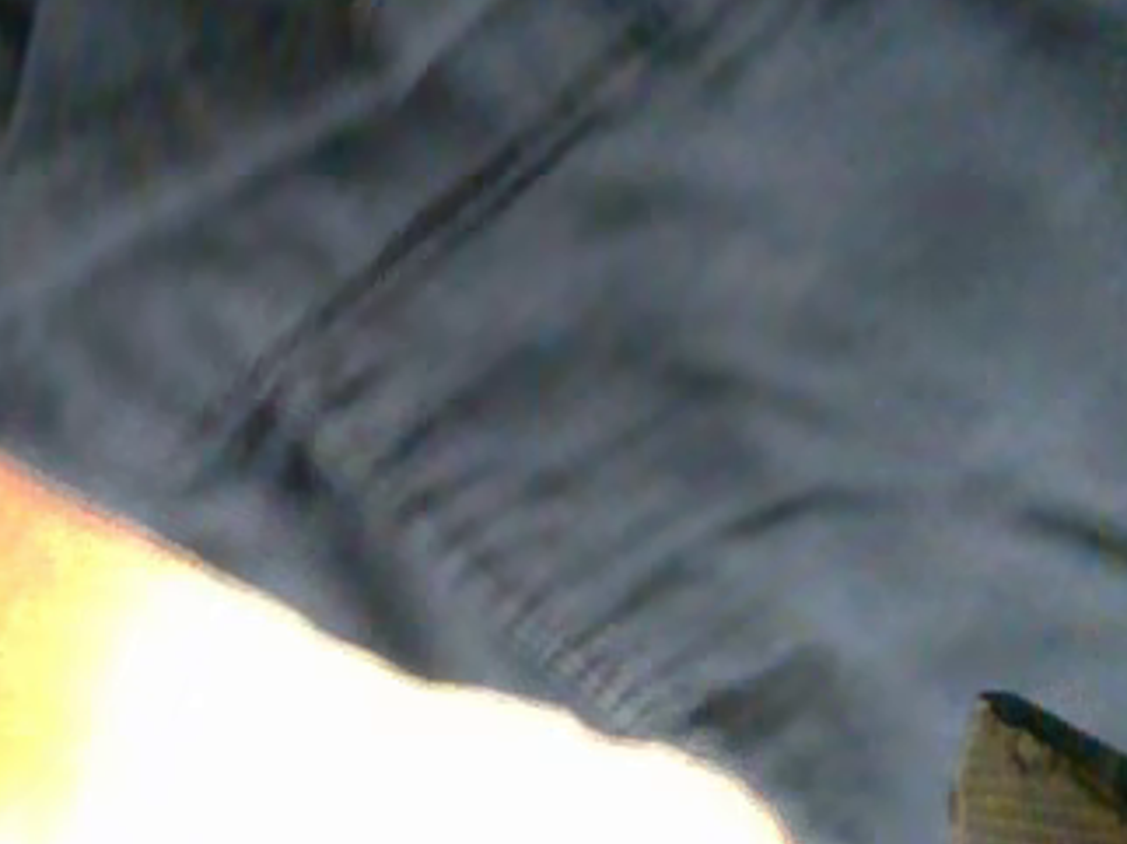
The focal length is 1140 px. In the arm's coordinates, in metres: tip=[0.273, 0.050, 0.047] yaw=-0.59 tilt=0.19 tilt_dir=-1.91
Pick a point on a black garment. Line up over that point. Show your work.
Black garment: pixel (719, 197)
Spot straight below the gripper: (404, 335)
Offset right in the image ≈ 0.038 m
Offset up in the image ≈ 0.018 m
Image right, in the arm's axes = (cos(yaw), sin(yaw)) = (cos(-0.59), sin(-0.59)) = (0.831, -0.556)
Image up, in the arm's axes = (-sin(yaw), cos(yaw)) = (0.556, 0.831)
Move = offset right × image right + offset up × image up = 0.038 × (0.831, -0.556) + 0.018 × (0.556, 0.831) = (0.042, -0.006) m
Target = tip + move = (0.273, 0.050) + (0.042, -0.006) = (0.315, 0.044) m
Distance to move = √(0.042² + (-0.006)²) = 0.042 m
Lined up to begin with (within 0.02 m)? 0.042 ≥ 0.02, so no
